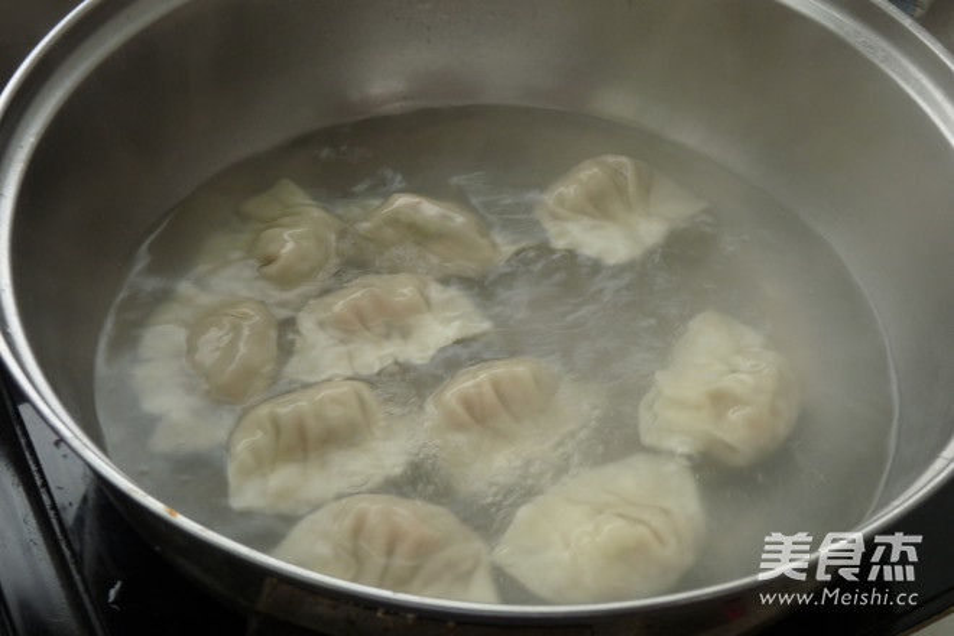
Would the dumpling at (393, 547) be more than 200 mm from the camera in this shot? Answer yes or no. Yes.
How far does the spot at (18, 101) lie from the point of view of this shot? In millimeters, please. Approx. 543 mm.
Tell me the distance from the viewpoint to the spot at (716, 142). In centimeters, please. Approx. 69.6 cm.
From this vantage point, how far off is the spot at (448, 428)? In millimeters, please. Approx. 559 mm.
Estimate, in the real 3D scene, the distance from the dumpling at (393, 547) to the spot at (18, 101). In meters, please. Approx. 0.213 m.
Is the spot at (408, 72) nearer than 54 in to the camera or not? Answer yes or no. Yes.
